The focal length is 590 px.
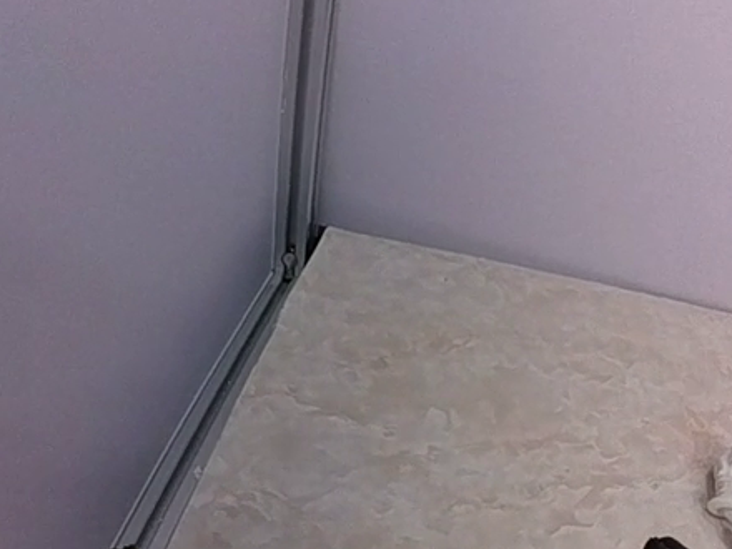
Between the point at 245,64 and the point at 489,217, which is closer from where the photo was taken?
the point at 245,64

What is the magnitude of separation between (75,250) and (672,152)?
1.371 ft

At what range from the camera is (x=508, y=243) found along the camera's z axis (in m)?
0.490

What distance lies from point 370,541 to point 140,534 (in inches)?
4.56

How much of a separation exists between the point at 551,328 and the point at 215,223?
9.90 inches

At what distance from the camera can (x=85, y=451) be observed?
23.5 centimetres

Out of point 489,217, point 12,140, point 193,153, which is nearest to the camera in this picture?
point 12,140

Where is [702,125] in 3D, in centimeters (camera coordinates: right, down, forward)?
(26.1, -11.8, 39.7)

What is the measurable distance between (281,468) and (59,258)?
0.164 meters

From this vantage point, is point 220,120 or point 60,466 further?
point 220,120

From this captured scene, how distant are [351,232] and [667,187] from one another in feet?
0.886

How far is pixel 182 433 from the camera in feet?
1.057

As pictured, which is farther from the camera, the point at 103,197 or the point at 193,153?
the point at 193,153

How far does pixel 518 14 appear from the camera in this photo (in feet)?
1.276

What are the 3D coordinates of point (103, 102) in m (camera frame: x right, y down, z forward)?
(-0.102, -0.068, 0.208)

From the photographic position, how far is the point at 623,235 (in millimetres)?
461

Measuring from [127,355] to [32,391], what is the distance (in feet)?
0.240

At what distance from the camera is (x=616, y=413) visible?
0.355m

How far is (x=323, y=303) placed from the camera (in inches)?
16.57

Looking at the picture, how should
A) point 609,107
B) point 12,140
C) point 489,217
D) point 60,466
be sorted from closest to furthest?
point 12,140
point 60,466
point 609,107
point 489,217

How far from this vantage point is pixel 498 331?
0.414 m

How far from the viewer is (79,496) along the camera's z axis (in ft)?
0.759

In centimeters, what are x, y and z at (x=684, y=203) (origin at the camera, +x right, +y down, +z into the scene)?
(26.1, -6.0, 43.4)
